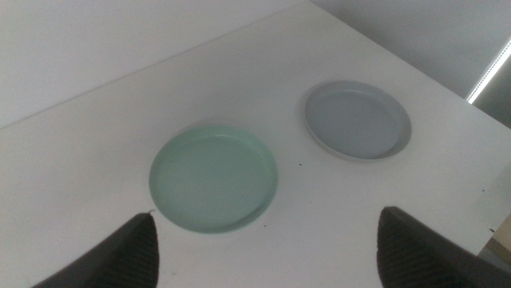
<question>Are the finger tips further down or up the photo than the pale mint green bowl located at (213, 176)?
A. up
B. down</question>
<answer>B</answer>
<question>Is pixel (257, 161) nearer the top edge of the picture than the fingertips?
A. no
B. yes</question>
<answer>B</answer>
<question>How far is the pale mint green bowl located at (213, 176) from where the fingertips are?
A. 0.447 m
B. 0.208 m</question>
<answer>A</answer>
